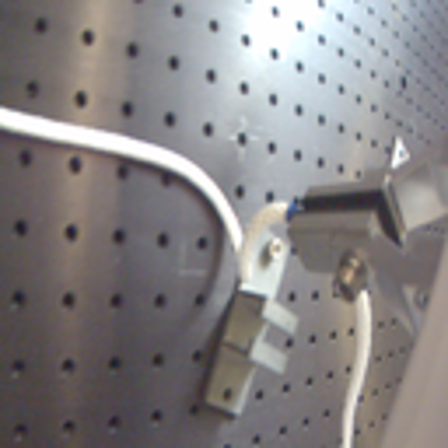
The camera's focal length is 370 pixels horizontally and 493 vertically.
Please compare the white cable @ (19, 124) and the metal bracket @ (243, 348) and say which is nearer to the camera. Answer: white cable
